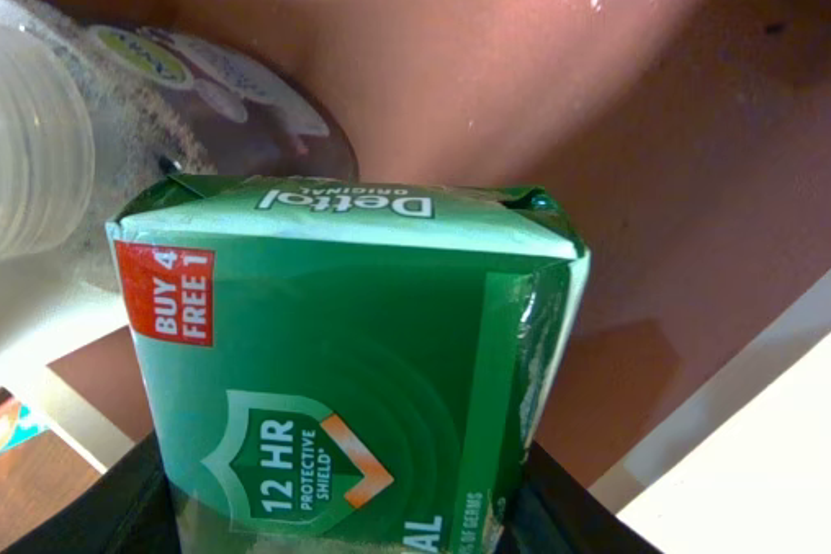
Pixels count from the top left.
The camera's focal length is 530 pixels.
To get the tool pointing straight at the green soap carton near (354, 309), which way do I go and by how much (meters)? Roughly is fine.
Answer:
0.00 meters to the right and 0.04 meters up should do it.
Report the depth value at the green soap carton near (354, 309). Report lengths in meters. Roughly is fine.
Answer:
The green soap carton near (354, 309) sits about 0.06 meters away.
